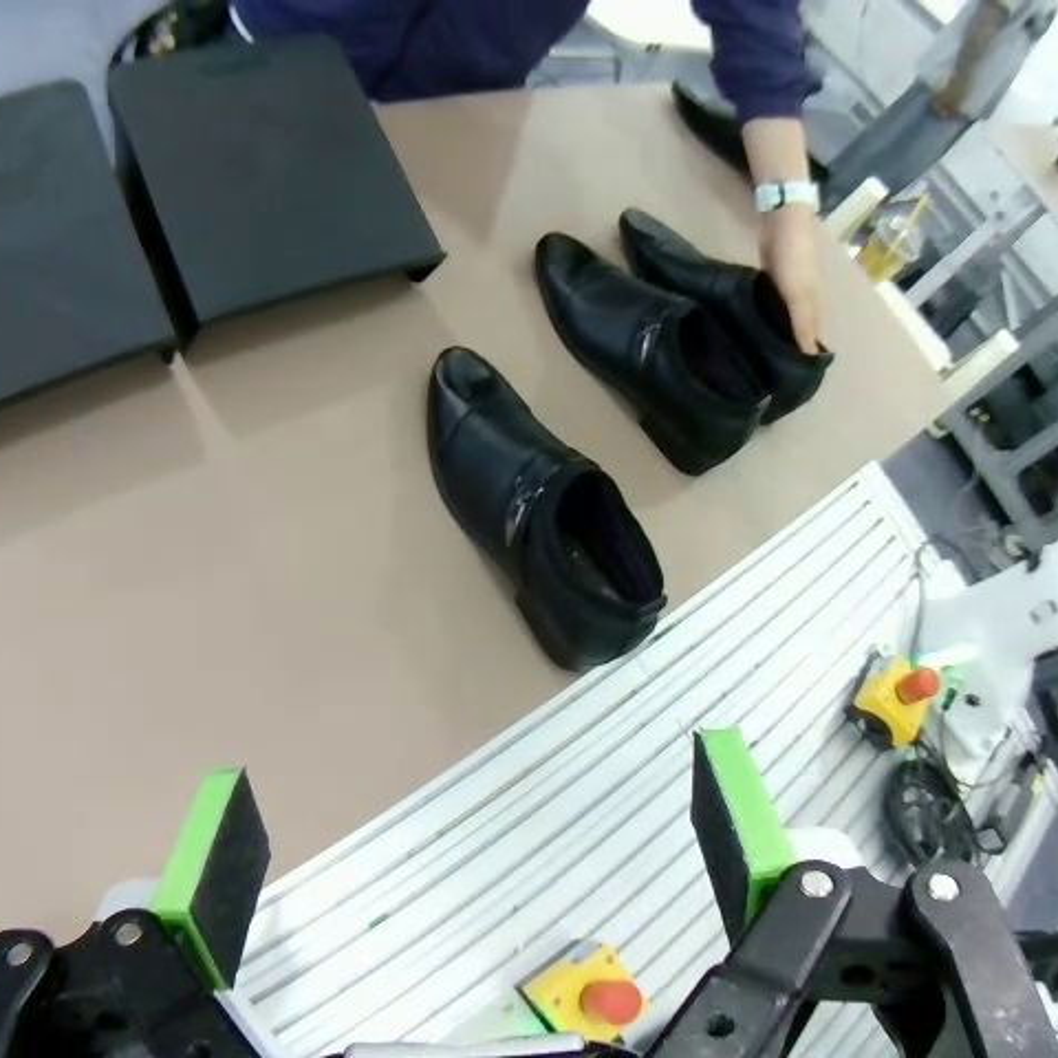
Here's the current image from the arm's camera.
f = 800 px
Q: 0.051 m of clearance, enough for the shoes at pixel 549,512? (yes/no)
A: no
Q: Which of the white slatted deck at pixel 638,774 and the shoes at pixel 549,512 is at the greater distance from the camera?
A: The white slatted deck is further away.
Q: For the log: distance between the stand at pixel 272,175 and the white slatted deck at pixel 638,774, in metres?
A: My estimate is 0.609 m.
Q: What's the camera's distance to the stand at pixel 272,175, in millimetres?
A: Around 562 mm.
